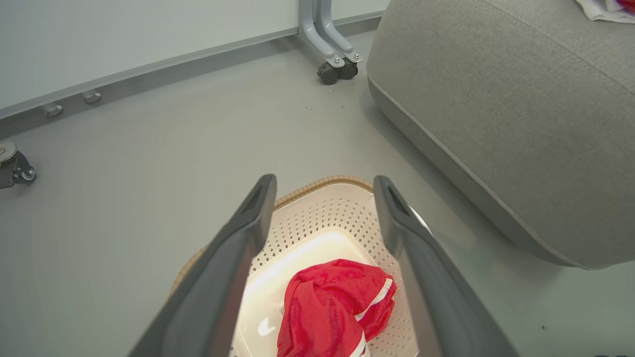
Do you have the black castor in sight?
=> Yes.
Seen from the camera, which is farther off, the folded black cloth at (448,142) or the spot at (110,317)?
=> I can't tell, because I don't see any folded black cloth.
